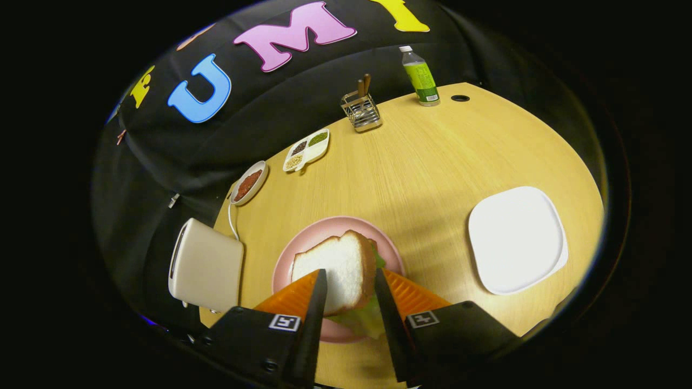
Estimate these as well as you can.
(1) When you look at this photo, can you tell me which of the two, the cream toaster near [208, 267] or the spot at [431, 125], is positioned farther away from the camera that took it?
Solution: The spot at [431, 125]
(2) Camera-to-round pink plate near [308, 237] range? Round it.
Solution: 27 centimetres
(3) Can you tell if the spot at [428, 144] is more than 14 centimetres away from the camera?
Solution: Yes
